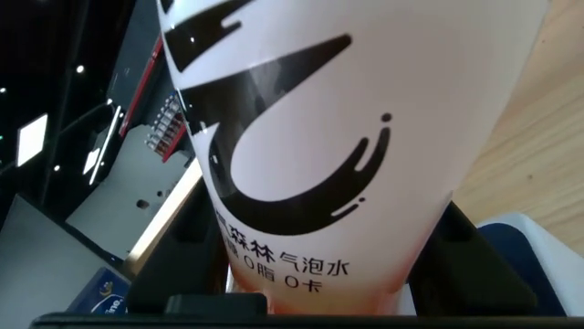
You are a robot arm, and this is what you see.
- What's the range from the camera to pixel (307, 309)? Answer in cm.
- Maybe 7.9 centimeters.
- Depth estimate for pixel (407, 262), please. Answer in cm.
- I'd say 7.5 centimeters.
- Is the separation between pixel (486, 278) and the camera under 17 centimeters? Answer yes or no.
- Yes.
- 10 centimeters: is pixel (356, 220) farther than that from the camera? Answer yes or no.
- No.
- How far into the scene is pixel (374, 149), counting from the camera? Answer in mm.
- About 54 millimeters from the camera.
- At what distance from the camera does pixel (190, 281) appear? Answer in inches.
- I'd say 2.7 inches.
